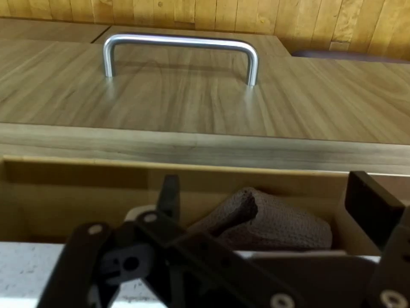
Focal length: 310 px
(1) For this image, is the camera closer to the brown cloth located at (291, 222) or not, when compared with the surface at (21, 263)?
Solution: no
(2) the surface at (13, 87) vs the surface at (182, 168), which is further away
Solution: the surface at (182, 168)
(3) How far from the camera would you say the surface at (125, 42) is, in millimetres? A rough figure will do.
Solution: 206 millimetres
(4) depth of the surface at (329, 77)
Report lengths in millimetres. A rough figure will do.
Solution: 253 millimetres
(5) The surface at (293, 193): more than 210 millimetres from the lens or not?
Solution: yes
